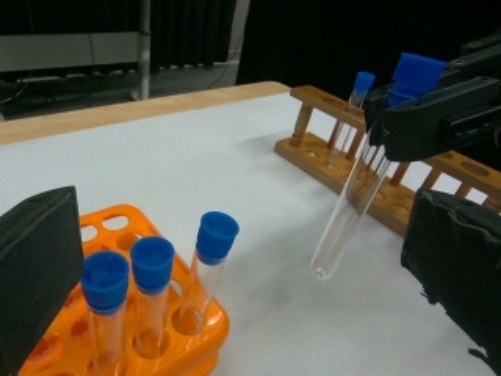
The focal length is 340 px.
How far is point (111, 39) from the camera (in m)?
1.693
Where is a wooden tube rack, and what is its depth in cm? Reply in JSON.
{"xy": [306, 149], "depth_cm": 42.6}
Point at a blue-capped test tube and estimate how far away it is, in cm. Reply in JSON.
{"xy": [219, 229], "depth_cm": 14.1}
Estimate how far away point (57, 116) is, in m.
0.483
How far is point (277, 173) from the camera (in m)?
0.401
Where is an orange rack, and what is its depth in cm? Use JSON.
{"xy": [63, 351], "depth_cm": 16.0}
